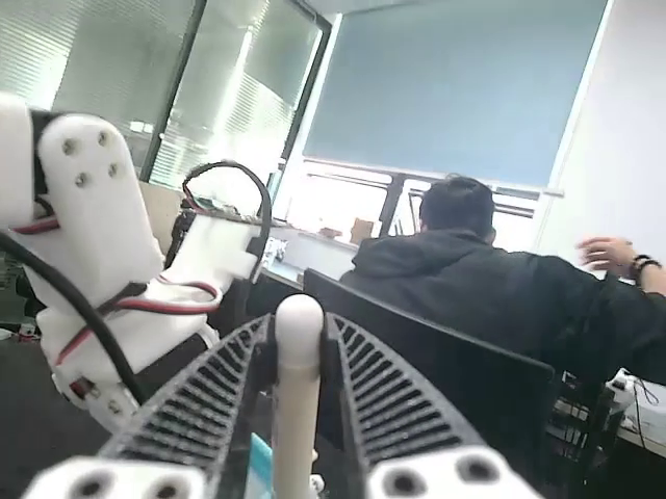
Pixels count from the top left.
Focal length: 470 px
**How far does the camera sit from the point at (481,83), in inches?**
Roughly 89.5 in from the viewpoint.

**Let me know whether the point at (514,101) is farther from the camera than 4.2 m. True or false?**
false

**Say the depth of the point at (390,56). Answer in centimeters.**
That's 267.0 cm.

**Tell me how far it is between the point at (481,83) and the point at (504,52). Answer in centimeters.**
Roughly 16.4 cm.

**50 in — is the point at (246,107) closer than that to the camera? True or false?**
false

